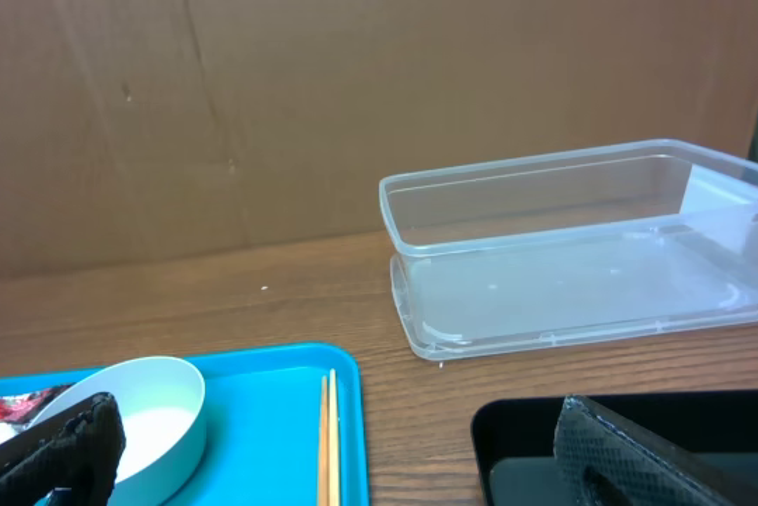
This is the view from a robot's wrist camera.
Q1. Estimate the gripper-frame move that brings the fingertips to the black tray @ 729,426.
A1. Right: 22.2 cm, down: 12.6 cm, forward: 12.2 cm.

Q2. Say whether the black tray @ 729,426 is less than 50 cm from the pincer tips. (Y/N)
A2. Y.

